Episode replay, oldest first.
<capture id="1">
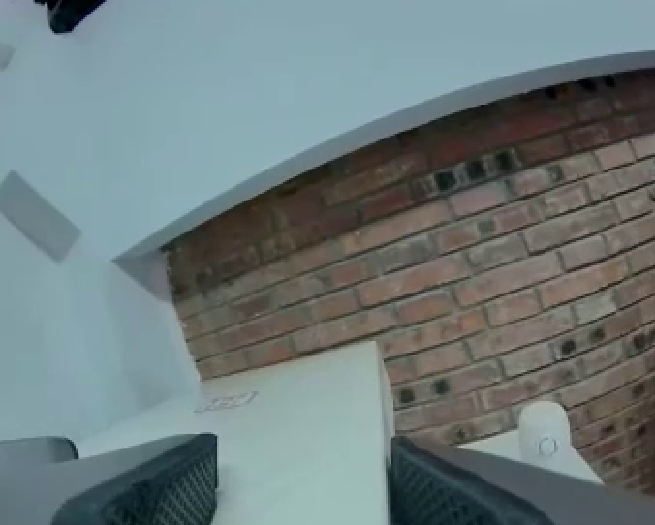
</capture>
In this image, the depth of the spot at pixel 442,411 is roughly 24.2 inches.
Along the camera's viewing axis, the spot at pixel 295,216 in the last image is 27.9 inches out.
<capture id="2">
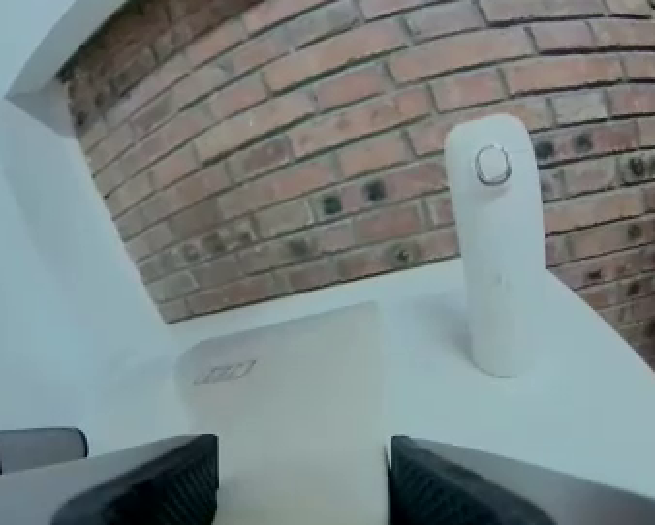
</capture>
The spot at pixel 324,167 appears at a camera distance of 20.7 inches.
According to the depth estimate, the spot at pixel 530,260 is 7.9 inches from the camera.
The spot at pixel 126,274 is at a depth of 26.2 inches.
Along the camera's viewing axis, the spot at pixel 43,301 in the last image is 18.0 inches out.
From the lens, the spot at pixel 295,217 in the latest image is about 22.3 inches away.
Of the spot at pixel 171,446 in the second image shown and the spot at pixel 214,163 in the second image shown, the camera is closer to the spot at pixel 171,446 in the second image shown.
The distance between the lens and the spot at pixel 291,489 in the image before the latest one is 3.3 inches.
